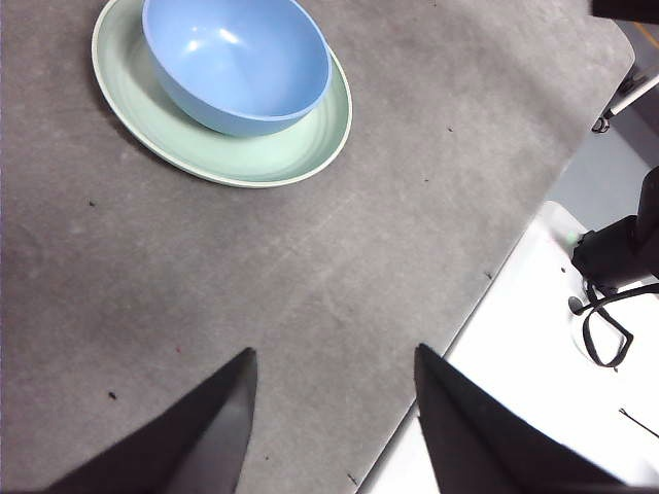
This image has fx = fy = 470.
[request] Under 200 millimetres from the camera, point x=209, y=430? (Y/N)
[reply] Y
[request] In this image, is point x=481, y=447 over 120 millimetres away from the camera? (Y/N)
[reply] N
[request] is point x=386, y=211 further away than 700 millimetres from cam
(Y/N)
[reply] N
[request] Say the depth of point x=115, y=186. Tell me briefly.
[reply] Around 315 millimetres.
[request] What depth would a depth sensor at the camera report for point x=178, y=394? Tell me briefly.
[reply] I'd say 284 millimetres.
[request] Based on this photo, what's the distance between point x=471, y=51 and point x=214, y=160? Tell me briefly.
[reply] Roughly 375 millimetres.
[request] is point x=471, y=51 more distant from the lens than point x=214, y=160
(Y/N)
[reply] Y
[request] What distance separates point x=481, y=447 from point x=209, y=430? Tell me briefly.
[reply] Roughly 48 millimetres in a straight line.
